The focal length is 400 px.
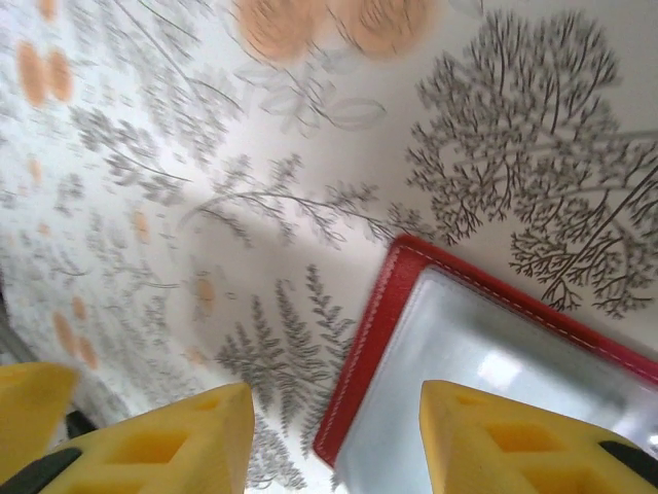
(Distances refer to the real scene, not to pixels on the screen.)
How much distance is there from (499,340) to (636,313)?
32 mm

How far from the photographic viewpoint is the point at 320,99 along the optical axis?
0.429ft

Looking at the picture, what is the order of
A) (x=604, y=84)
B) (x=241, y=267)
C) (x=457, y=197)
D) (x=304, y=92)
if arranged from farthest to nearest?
(x=241, y=267) > (x=304, y=92) > (x=457, y=197) > (x=604, y=84)

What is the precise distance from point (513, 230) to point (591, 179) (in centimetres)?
2.1

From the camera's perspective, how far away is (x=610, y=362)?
96mm

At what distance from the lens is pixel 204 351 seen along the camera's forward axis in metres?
0.210

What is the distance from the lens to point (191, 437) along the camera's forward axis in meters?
0.067

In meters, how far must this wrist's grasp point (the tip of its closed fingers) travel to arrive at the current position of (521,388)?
0.051

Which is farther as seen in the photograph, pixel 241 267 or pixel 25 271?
pixel 25 271

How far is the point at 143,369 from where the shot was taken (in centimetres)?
26.0

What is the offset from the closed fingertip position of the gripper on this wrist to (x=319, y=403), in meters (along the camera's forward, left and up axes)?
(0.073, 0.006, -0.030)

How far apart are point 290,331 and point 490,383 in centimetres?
8.3

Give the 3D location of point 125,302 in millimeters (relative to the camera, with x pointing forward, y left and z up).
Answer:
(251, 130, -35)

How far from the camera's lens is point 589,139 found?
9.1 centimetres

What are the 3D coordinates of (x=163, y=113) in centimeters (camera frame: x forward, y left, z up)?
(18.2, 7.7, 6.1)

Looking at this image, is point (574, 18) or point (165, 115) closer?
point (574, 18)

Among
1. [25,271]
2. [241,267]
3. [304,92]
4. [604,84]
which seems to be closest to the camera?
[604,84]

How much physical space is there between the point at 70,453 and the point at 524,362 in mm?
101

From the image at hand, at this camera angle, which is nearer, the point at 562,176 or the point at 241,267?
the point at 562,176

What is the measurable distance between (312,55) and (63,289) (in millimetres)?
292

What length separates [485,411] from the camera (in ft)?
0.242

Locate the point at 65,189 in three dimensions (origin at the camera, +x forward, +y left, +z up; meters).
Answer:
(0.266, 0.178, 0.038)

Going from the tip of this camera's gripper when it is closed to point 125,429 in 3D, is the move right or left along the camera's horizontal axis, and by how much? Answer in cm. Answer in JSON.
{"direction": "left", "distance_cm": 3.7}

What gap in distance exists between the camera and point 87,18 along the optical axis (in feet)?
0.659

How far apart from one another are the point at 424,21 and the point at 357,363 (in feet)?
0.366

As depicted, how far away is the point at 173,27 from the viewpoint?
164 mm

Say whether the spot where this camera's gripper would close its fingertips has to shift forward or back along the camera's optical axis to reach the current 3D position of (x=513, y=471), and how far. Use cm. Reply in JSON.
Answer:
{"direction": "back", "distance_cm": 3.7}
